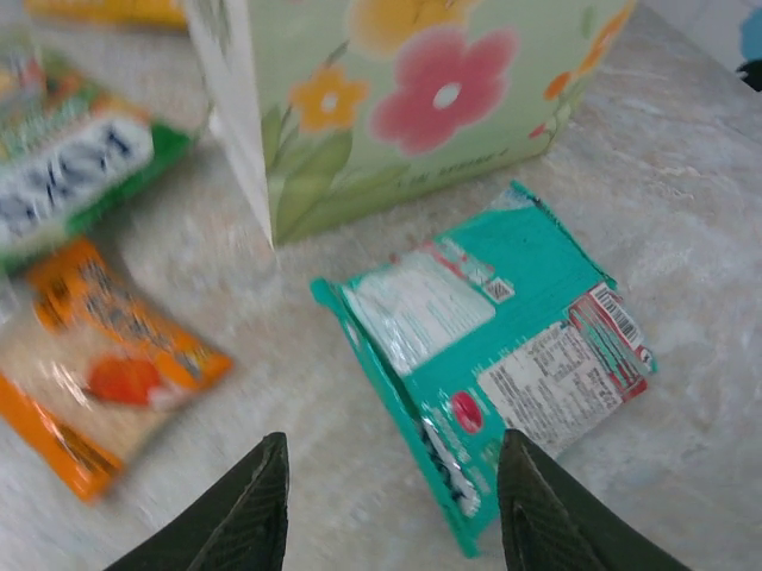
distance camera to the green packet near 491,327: 21.6 cm.
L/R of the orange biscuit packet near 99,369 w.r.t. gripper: Left.
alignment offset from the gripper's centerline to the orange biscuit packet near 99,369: 12.5 cm to the left / 4.5 cm down.
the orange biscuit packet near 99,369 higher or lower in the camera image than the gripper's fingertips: Higher.
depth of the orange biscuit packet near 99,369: 19.6 cm.
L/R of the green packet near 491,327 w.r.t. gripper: Right.
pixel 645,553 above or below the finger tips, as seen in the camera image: Below.
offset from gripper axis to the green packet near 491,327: 4.5 cm to the right / 3.9 cm down.
